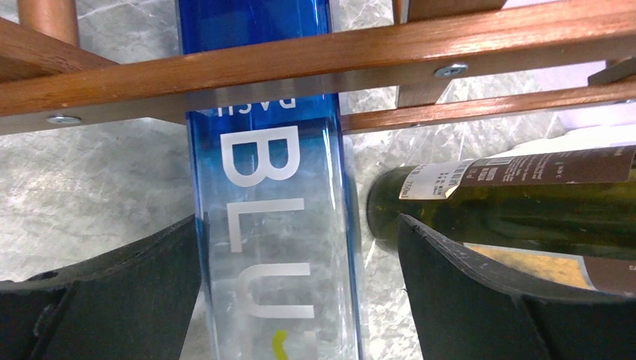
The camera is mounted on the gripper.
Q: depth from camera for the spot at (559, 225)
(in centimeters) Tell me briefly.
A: Measured from the camera, the spot at (559, 225) is 15.5 cm away.
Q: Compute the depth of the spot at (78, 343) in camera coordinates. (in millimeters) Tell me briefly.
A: The range from the camera to the spot at (78, 343) is 67 mm.
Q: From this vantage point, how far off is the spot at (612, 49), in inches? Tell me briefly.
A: In camera coordinates, the spot at (612, 49) has a depth of 3.0 in.
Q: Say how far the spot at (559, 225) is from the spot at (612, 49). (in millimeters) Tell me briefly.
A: Measured point to point, the spot at (559, 225) and the spot at (612, 49) are 106 mm apart.
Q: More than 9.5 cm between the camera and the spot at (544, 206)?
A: yes
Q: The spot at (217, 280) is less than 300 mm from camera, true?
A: yes
